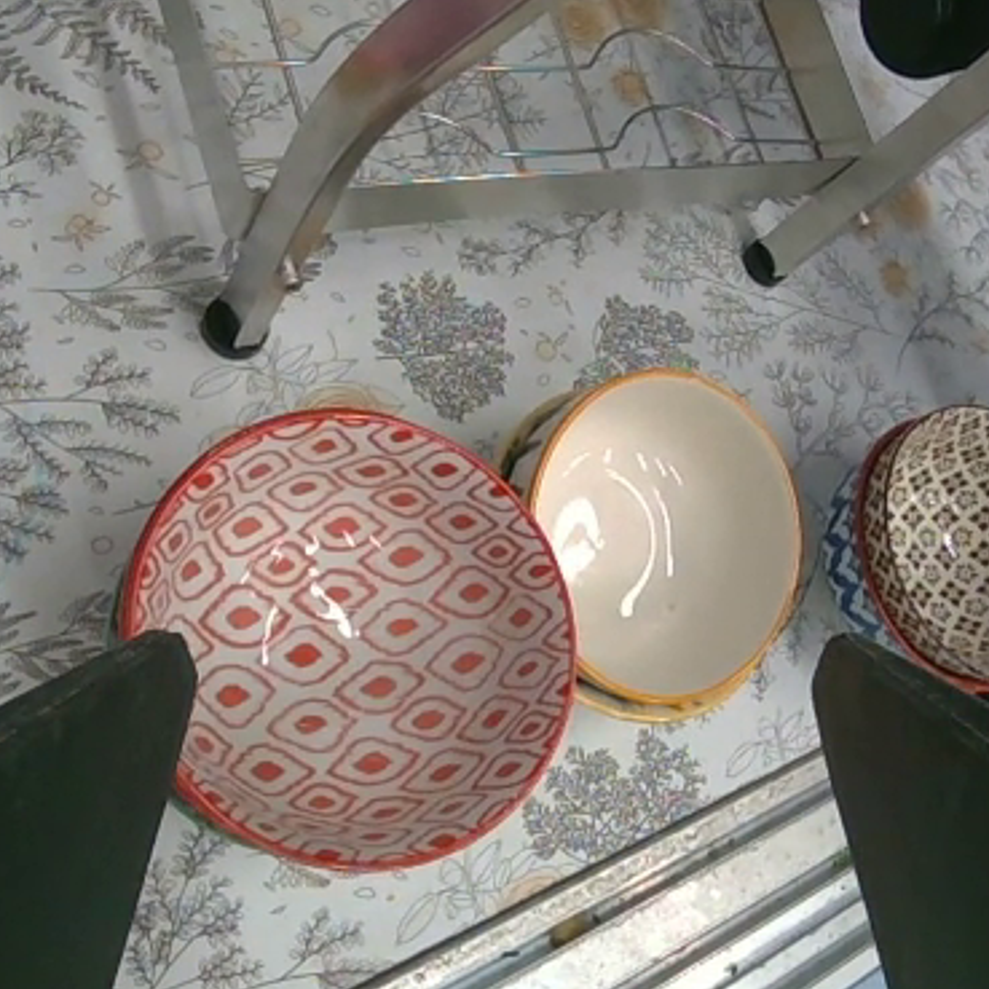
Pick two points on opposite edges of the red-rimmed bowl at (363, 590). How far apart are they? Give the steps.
Real span ≈ 11.7 cm
Edges: (271, 422), (436, 856)
Span in the image = √((436 − 271)² + (856 − 422)²) = 464 px
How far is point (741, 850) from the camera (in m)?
0.418
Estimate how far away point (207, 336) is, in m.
0.370
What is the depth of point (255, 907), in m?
0.334
